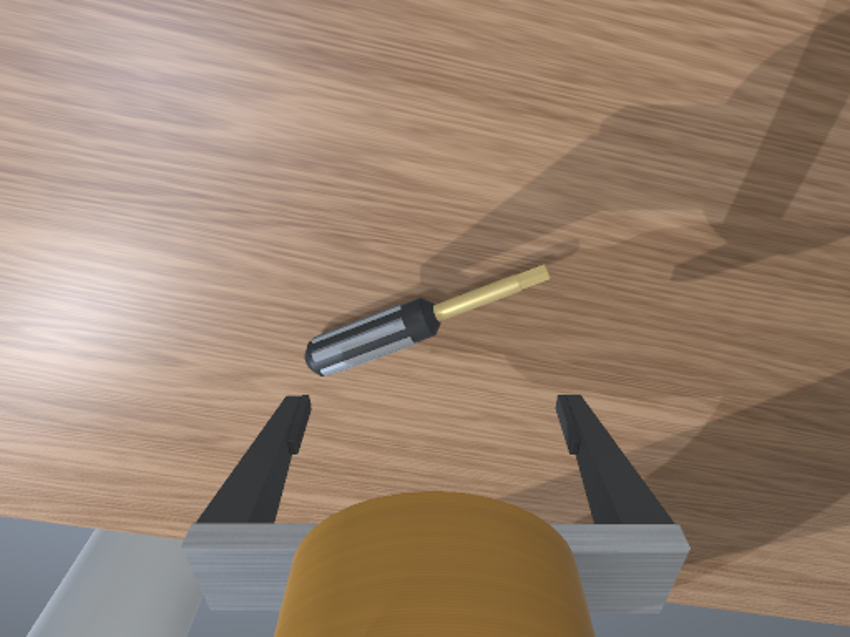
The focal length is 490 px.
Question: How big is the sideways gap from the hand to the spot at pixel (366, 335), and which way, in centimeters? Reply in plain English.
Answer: 2.3 cm left, more or less.

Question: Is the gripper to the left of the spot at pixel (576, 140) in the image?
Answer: Yep.

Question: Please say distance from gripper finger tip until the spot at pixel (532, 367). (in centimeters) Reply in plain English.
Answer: About 5.6 cm straight-line.

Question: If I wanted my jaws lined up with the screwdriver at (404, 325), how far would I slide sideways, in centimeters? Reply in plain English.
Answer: 1.0 cm left, more or less.

